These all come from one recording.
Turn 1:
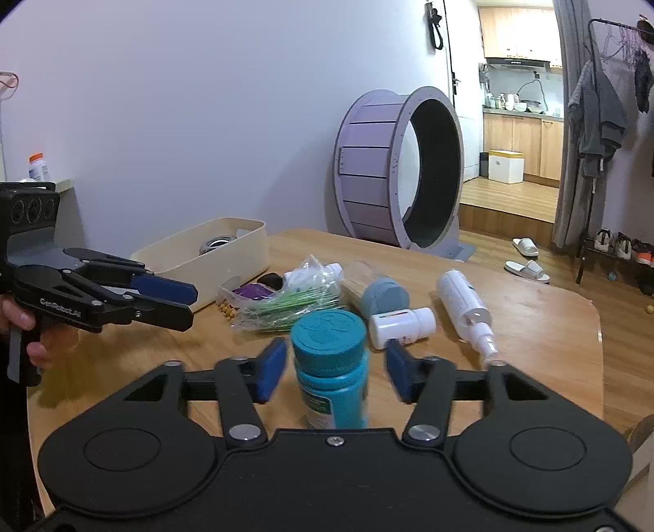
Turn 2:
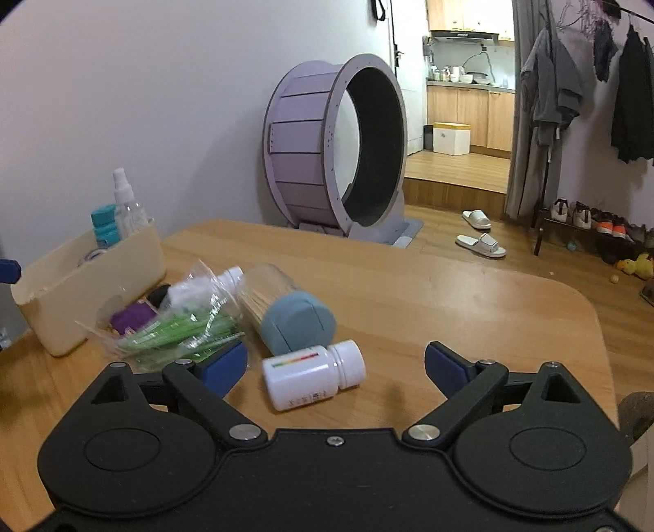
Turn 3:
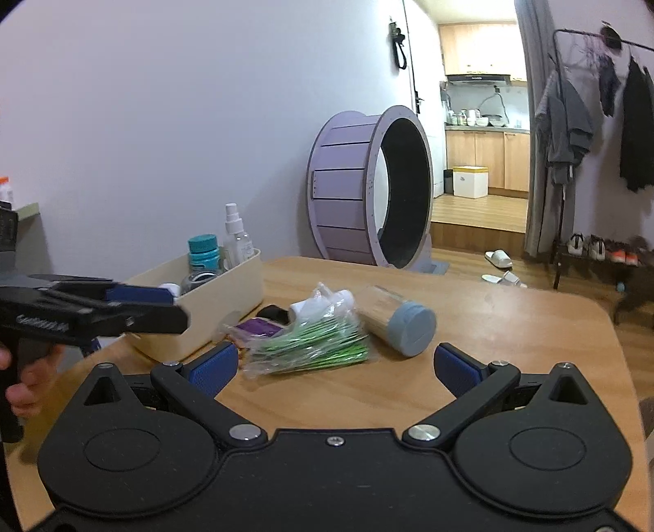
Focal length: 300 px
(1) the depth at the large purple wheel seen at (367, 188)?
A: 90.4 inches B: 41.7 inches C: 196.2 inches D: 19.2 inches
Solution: B
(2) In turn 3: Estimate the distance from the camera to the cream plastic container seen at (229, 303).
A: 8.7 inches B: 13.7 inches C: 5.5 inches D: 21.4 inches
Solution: B
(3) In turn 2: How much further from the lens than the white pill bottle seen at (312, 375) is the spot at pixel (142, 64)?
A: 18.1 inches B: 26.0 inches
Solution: A
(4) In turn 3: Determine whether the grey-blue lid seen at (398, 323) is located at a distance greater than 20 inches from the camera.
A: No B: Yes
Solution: A
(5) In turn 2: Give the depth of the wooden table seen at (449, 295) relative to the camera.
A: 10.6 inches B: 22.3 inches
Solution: A
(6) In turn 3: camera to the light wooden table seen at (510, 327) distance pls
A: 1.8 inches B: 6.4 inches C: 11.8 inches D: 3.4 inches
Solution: C
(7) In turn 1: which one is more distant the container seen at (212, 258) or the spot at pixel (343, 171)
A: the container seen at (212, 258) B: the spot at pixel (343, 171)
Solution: B
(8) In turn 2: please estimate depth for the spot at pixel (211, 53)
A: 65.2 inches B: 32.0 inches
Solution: B
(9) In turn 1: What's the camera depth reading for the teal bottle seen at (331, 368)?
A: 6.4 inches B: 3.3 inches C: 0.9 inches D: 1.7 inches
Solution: A
